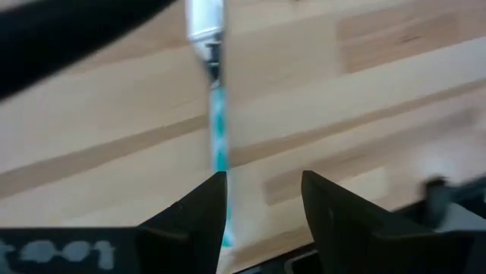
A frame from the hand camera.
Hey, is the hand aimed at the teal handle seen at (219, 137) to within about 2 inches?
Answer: yes
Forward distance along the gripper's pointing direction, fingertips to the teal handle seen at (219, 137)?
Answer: That'd be 6.3 centimetres.
